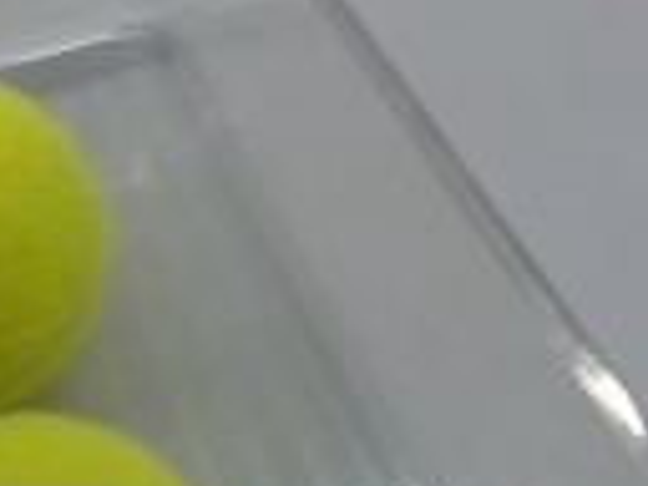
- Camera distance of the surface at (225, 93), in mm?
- 280 millimeters.
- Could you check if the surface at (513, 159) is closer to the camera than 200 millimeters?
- No.
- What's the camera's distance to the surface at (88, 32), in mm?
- 292 millimeters.
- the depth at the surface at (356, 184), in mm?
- 223 millimeters.
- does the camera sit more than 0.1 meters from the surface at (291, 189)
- Yes.
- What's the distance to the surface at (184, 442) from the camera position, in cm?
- 22.5 centimeters.
